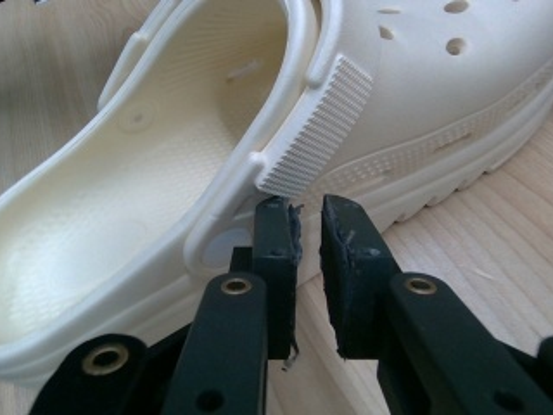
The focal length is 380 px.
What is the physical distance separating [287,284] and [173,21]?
0.369 ft

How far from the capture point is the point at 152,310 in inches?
4.27

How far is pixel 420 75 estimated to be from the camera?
100mm

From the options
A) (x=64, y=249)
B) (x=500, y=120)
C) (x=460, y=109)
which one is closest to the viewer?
(x=460, y=109)

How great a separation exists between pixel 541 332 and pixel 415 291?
96 mm

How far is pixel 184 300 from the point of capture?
113mm

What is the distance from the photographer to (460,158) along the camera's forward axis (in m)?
0.14

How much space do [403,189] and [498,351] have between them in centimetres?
9.1

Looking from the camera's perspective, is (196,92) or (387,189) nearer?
(387,189)

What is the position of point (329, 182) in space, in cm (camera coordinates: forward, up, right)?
(11.2, 0.7, 1.6)

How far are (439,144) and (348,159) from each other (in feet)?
0.14

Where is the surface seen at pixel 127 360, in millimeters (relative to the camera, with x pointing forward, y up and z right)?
(56, -23, -22)

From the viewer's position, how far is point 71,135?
234 millimetres

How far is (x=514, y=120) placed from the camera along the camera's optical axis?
5.77 inches

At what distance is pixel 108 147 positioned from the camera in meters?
0.17

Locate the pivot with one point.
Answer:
(230, 248)

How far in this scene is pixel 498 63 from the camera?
4.47 inches

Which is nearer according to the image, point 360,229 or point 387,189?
point 360,229
